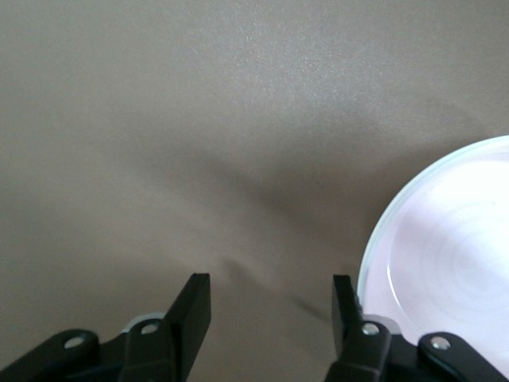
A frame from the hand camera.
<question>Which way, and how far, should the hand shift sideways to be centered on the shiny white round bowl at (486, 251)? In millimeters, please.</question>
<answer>right 98 mm</answer>
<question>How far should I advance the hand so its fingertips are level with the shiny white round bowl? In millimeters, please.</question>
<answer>around 11 mm</answer>
